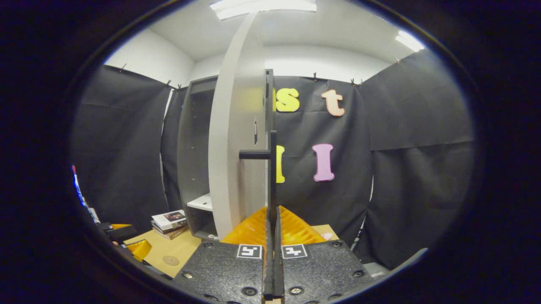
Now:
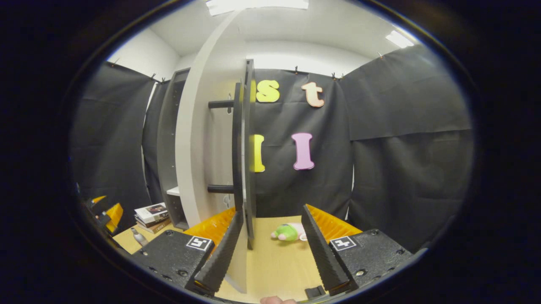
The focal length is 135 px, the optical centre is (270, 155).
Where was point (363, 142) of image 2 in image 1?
[384, 153]
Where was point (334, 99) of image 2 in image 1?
[355, 107]
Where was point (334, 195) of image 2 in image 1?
[352, 205]
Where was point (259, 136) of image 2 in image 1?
[280, 147]
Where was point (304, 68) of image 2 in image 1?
[323, 74]
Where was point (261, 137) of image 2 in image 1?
[282, 148]
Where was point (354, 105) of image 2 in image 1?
[375, 113]
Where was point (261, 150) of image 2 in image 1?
[282, 161]
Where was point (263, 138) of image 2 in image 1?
[284, 149]
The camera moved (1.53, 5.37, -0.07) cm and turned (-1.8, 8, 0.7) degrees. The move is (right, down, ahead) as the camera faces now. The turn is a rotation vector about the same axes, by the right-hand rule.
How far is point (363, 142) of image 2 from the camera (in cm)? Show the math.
Match in image 1: (384, 153)
Lens distortion: too large to triangulate
Depth ≈ 82.6 cm
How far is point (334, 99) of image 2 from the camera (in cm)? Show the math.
Match in image 1: (355, 107)
Lens distortion: too large to triangulate
Depth ≈ 96.3 cm
